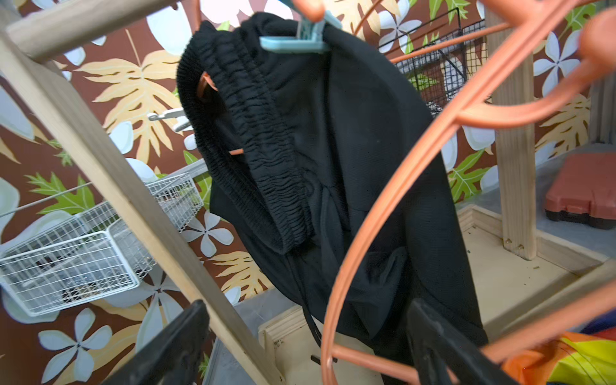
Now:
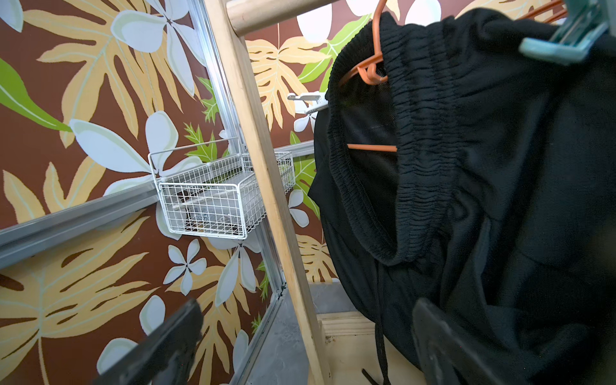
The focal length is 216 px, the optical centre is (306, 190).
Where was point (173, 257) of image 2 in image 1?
[51, 344]
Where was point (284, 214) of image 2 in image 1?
[173, 242]
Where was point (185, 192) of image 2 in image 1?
[37, 260]
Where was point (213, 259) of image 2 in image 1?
[121, 321]
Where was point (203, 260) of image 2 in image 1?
[105, 328]
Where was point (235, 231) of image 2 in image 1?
[123, 282]
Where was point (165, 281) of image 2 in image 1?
[44, 379]
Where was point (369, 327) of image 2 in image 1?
hidden
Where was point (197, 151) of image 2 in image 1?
[59, 203]
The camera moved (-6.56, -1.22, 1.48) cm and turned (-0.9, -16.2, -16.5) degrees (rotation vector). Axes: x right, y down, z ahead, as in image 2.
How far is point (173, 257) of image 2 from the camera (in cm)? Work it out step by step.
In image 1: (51, 344)
Lens distortion: small, but non-square pixels can throw off triangulation
Estimated depth ≈ 39.5 cm
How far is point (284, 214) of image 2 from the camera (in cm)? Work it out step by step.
In image 1: (173, 242)
Lens distortion: small
With the camera's turn undone = (173, 242) rotated by (0.9, 16.2, 16.5) degrees = (239, 205)
Disparity in x = 239 - 284 = -45 px
Pixels from centre = 239 - 306 = -67 px
Depth = (focal length · move right - pixels from centre · move ahead) / disparity = (216 · (-6.56) - (-67) · 1.48) / (-45) = (-1416.96 - (-99.16)) / (-45) = -1317.8 / (-45) = 29.3 cm
